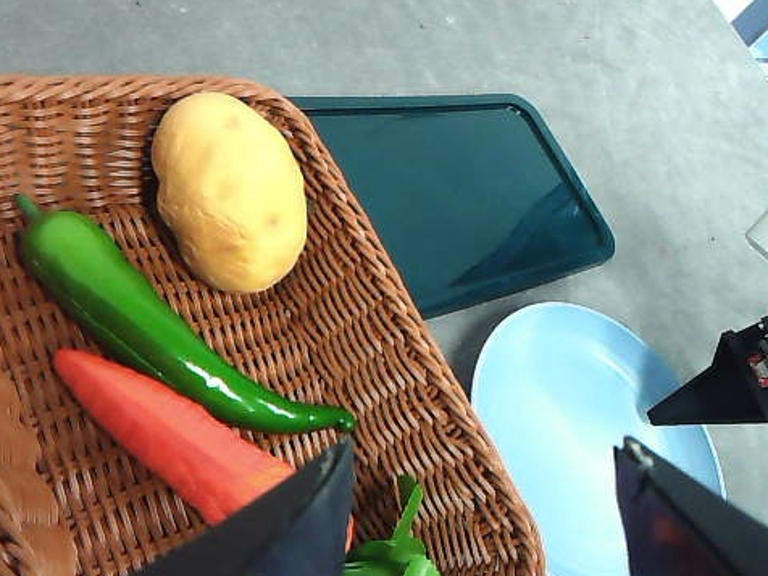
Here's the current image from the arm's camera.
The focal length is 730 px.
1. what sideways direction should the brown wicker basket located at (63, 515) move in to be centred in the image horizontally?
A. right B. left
A.
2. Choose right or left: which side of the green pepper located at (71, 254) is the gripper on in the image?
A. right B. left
A.
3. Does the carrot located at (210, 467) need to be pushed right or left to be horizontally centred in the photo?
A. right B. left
A.
